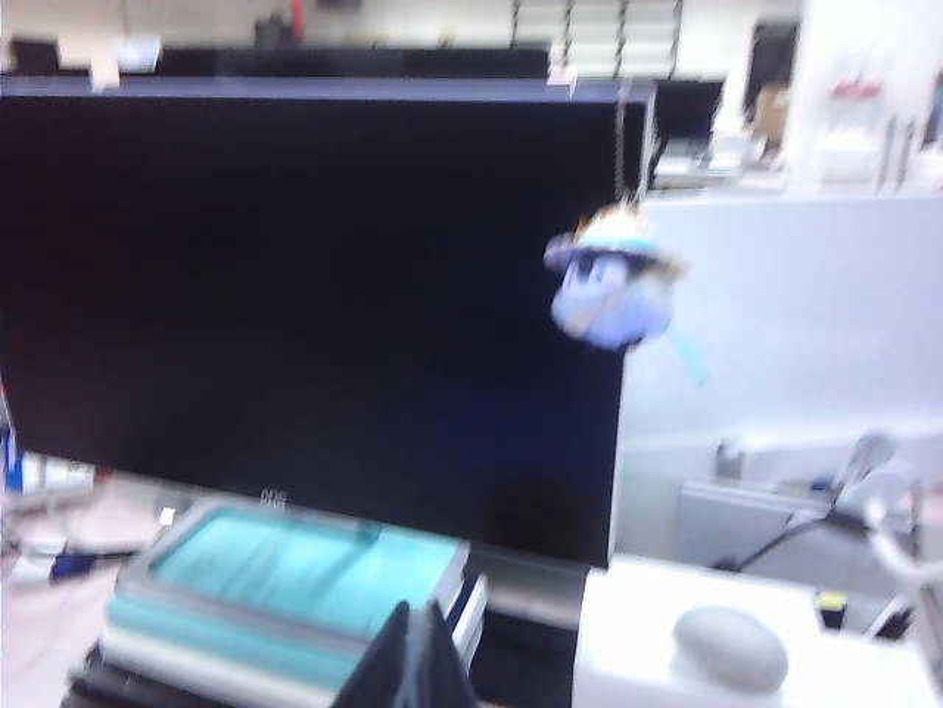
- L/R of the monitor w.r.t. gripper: left
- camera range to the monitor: 453 mm
